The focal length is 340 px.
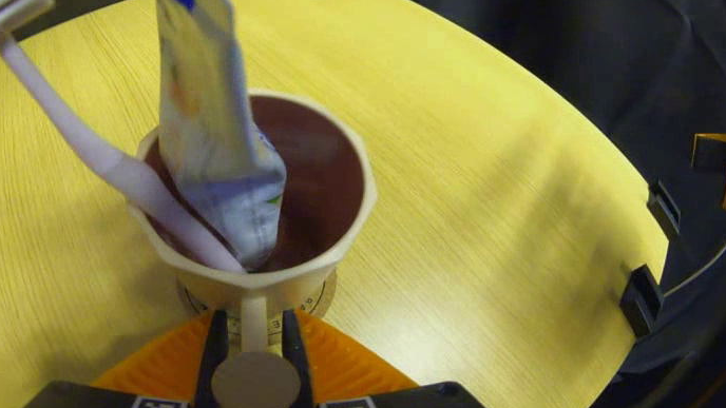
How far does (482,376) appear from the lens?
0.18m

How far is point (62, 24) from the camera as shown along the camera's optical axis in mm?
232

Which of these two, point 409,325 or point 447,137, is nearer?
point 409,325

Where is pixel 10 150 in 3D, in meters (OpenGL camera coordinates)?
(-0.277, 0.041, -0.155)

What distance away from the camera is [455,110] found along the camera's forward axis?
29.7 cm

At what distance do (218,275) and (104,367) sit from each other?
0.13m

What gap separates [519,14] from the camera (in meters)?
0.61

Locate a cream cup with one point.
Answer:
(259, 274)

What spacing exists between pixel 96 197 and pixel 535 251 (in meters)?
0.32

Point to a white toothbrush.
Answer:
(57, 105)

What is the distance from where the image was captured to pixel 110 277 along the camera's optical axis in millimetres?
152

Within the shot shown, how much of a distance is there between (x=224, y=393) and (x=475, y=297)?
0.18 m

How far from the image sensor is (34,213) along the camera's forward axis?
0.15m

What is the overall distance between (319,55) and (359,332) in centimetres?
26.8

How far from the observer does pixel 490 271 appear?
22.3cm

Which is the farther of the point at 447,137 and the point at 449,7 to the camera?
the point at 449,7

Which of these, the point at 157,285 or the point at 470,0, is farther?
the point at 470,0

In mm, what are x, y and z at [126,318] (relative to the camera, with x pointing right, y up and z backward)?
(-124, -80, -145)

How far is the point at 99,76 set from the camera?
21.4 cm

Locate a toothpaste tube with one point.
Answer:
(206, 116)

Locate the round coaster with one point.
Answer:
(316,295)
